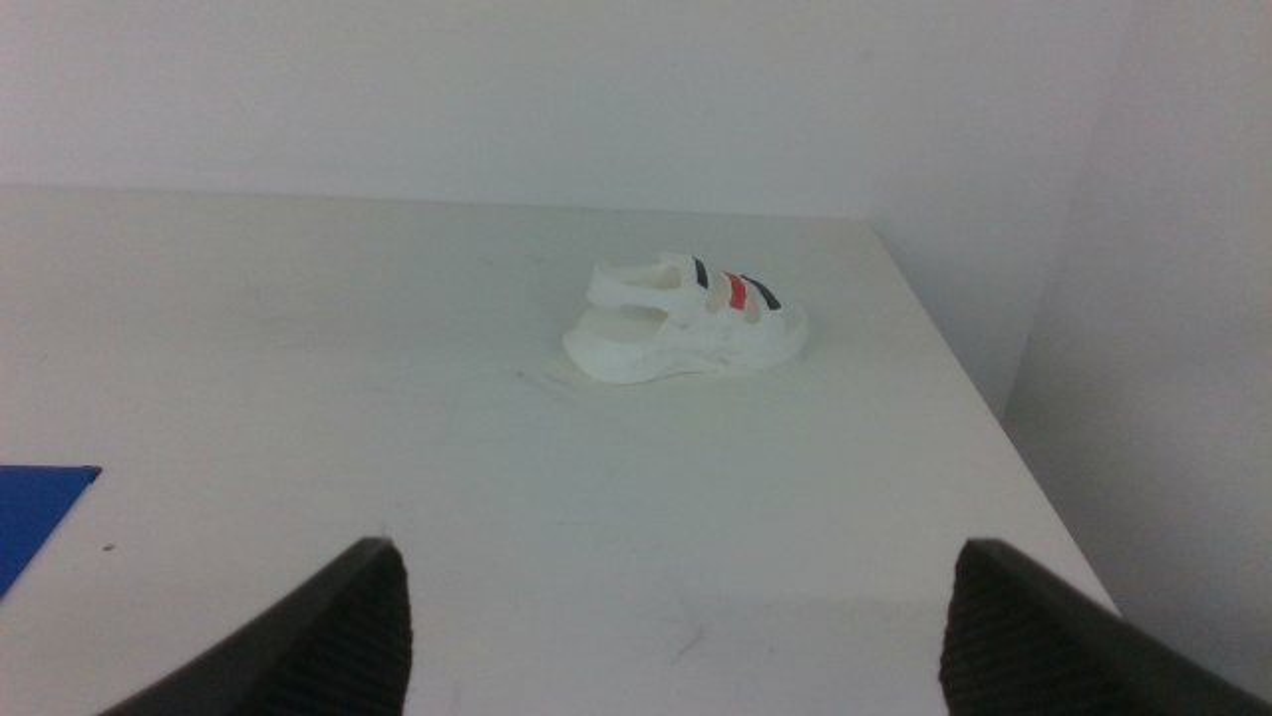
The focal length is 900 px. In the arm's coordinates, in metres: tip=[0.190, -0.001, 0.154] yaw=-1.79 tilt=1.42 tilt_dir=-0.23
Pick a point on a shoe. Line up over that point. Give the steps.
Shoe: at (684, 325)
Where the gripper would land: below the picture
Error right in the picture ≈ 0.021 m
Error up in the picture ≈ 0.314 m
Picture right, in the arm's axes = (cos(yaw), sin(yaw)) = (cos(-1.79), sin(-1.79)) = (-0.217, -0.976)
Picture up, in the arm's axes = (-sin(yaw), cos(yaw)) = (0.976, -0.217)
Move = error right × picture right + error up × picture up = 0.021 × (-0.217, -0.976) + 0.314 × (0.976, -0.217) = (0.302, -0.089) m
Target = tip + move = (0.190, -0.001) + (0.302, -0.089) = (0.492, -0.090) m
Length of the move = √(0.302² + (-0.089)²) = 0.315 m
Lined up before the move (within 0.02 m)? 0.315 ≥ 0.02, so no
